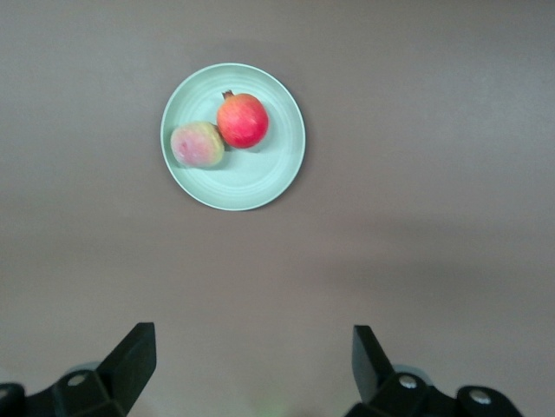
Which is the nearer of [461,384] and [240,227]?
[240,227]

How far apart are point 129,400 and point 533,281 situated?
68.3 cm

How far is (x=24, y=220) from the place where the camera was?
1.927 feet

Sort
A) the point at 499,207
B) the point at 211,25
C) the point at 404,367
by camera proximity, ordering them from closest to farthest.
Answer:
the point at 211,25 → the point at 499,207 → the point at 404,367

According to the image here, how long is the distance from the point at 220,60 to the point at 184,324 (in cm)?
46.4

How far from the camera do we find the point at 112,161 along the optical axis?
0.562m

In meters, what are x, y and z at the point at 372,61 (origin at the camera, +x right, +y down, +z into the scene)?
(0.144, -0.230, 0.517)

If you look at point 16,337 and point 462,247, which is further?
point 16,337

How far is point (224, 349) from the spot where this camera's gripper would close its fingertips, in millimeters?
515

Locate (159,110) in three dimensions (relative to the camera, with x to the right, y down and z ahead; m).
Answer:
(-0.196, -0.161, 0.544)

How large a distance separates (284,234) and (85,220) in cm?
34.9

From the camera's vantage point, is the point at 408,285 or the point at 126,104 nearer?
the point at 126,104

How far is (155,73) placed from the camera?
1.744 ft

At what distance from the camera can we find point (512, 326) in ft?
1.972

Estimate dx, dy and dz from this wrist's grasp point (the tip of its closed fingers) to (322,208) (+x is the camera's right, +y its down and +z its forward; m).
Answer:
(0.082, -0.061, 0.404)

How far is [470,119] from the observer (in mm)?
531

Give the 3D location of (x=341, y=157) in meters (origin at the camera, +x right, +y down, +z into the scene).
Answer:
(0.101, -0.085, 0.549)

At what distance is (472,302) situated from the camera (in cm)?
59.4

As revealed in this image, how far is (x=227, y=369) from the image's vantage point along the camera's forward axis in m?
0.636

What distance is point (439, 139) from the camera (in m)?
0.539

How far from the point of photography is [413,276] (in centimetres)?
58.7

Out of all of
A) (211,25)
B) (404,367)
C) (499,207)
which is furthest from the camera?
(404,367)

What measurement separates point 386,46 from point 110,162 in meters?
0.484

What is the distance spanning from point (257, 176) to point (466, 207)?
13.87 inches

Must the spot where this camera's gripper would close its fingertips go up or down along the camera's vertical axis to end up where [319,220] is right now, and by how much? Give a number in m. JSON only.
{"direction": "up", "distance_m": 0.042}

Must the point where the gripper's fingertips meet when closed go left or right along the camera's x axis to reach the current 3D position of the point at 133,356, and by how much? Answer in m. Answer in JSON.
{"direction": "left", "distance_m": 0.045}

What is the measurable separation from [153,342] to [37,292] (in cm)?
61.9
